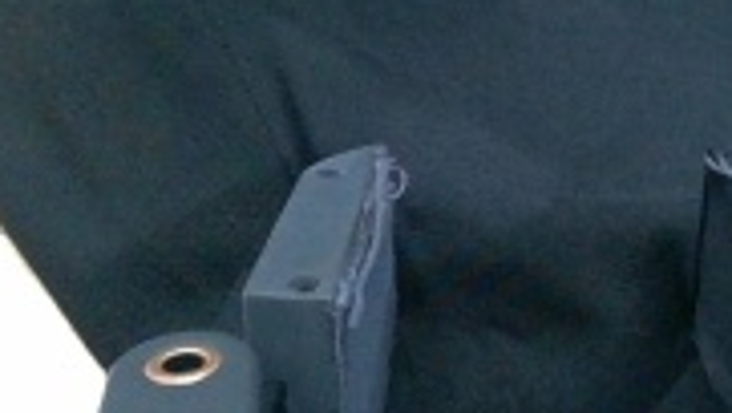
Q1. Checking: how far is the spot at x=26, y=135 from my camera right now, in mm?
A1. 141 mm

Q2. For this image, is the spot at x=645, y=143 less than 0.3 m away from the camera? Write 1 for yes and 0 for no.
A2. 1

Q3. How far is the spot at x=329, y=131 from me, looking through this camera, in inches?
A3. 5.9 in

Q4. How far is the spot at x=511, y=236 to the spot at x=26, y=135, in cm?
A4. 7.7 cm

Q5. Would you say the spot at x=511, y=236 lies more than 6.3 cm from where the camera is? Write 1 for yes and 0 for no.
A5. 1

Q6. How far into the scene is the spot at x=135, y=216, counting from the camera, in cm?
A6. 13.3 cm

